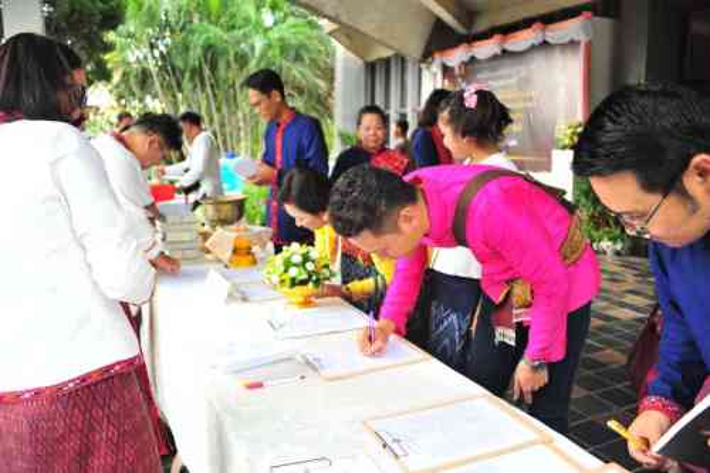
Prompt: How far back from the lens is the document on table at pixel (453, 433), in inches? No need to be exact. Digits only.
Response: 60

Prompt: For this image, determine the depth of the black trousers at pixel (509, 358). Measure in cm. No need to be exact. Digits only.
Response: 193

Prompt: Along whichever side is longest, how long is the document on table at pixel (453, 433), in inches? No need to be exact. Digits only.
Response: 11

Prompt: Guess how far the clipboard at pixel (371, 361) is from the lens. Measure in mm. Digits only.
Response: 1868

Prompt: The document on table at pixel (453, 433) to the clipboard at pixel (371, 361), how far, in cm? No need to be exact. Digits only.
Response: 37

